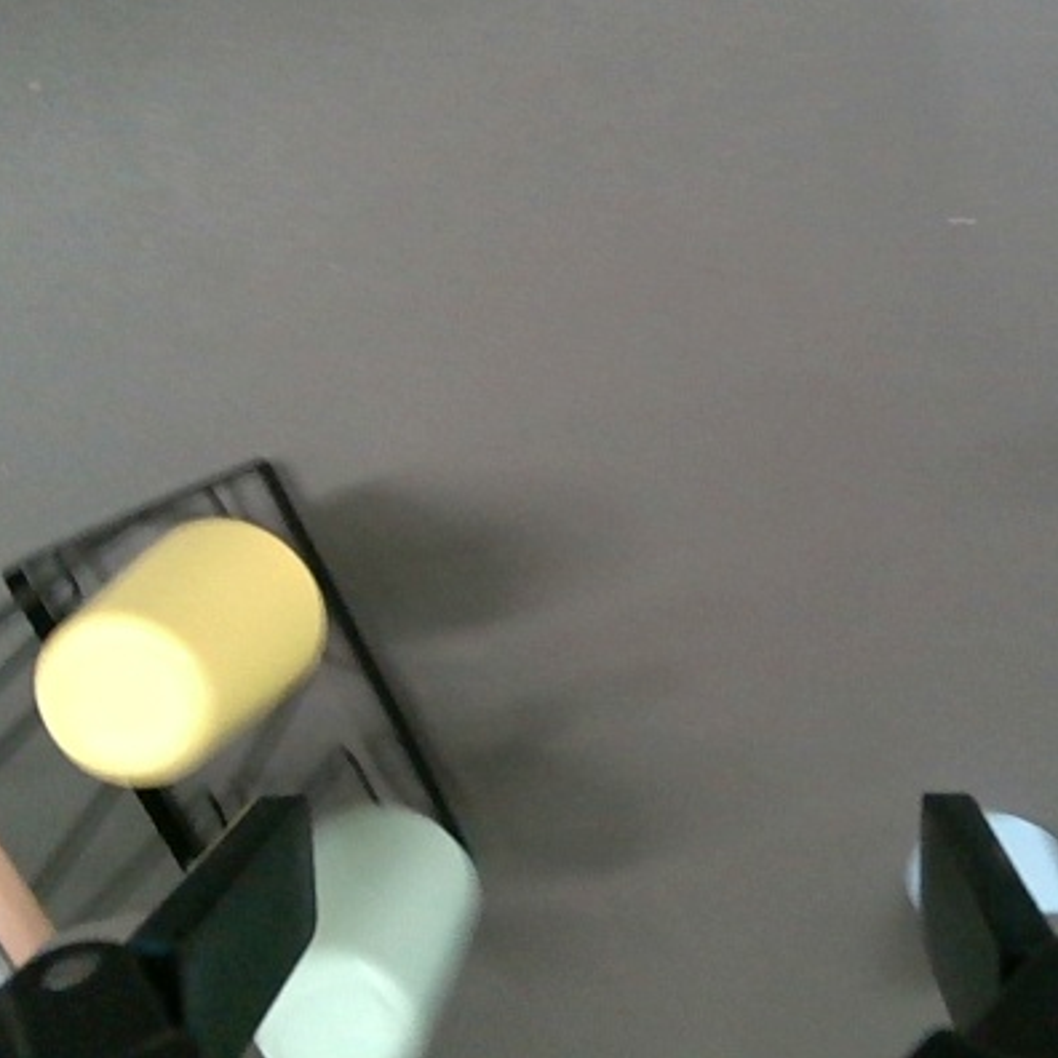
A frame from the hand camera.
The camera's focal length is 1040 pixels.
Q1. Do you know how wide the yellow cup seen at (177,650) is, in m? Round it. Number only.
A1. 0.07

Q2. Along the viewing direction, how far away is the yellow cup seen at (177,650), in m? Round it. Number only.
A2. 0.33

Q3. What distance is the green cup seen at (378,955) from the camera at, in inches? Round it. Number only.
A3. 14

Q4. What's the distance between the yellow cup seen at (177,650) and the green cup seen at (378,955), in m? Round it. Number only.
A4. 0.13

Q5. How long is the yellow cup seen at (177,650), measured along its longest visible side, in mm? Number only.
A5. 103

